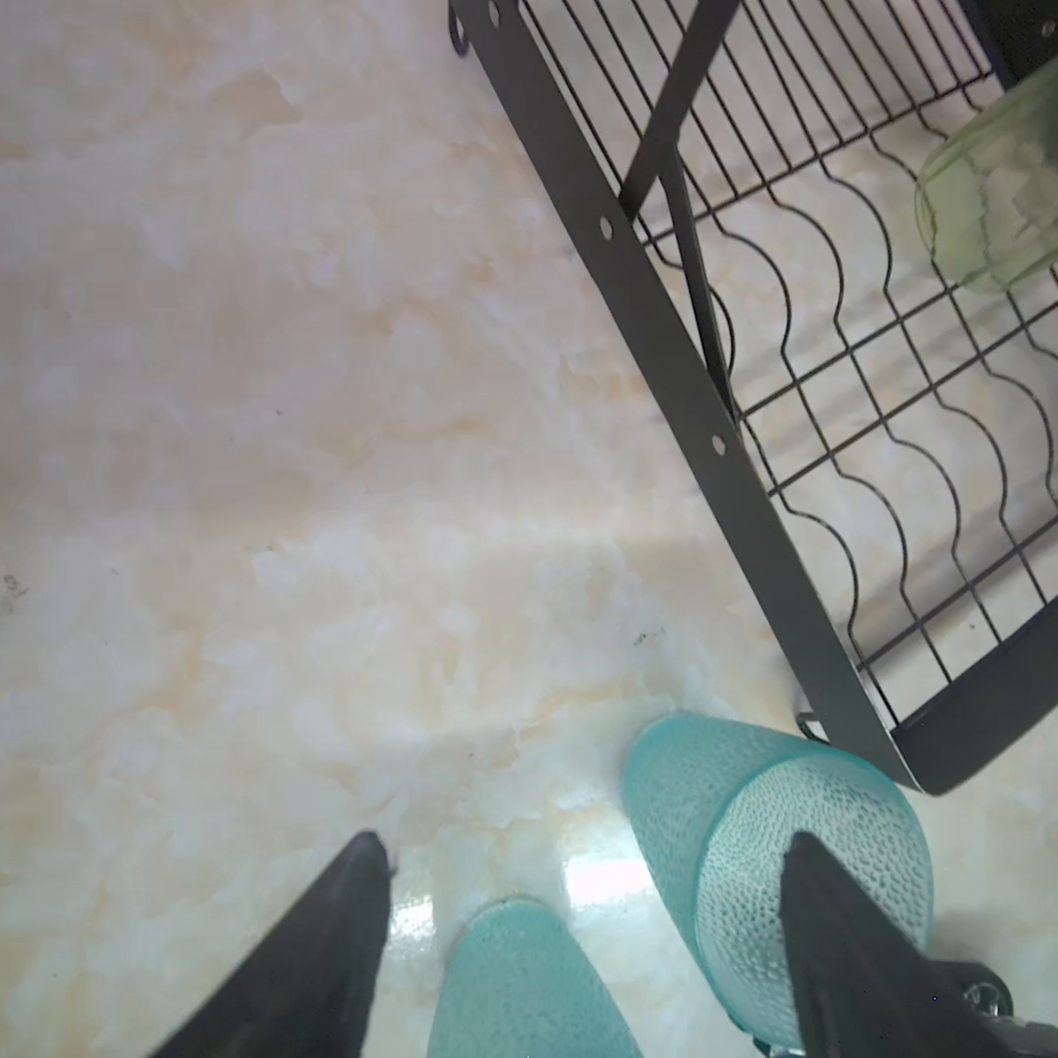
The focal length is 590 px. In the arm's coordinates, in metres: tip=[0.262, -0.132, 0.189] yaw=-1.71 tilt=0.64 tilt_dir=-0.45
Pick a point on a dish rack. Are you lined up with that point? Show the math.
Dish rack: at (975, 472)
Spot straight below the gripper: (496, 701)
Offset right in the picture ≈ 0.263 m
Offset up in the picture ≈ 0.109 m
Picture right, in the arm's axes = (cos(yaw), sin(yaw)) = (cos(-1.71), sin(-1.71)) = (-0.139, -0.990)
Picture up, in the arm's axes = (-sin(yaw), cos(yaw)) = (0.990, -0.139)
Move = offset right × picture right + offset up × picture up = 0.263 × (-0.139, -0.990) + 0.109 × (0.990, -0.139) = (0.071, -0.276) m
Goal = tip + move = (0.262, -0.132) + (0.071, -0.276) = (0.333, -0.408) m
Distance to move = √(0.071² + (-0.276)²) = 0.285 m
Lined up (within 0.02 m)? 0.285 ≥ 0.02, so no
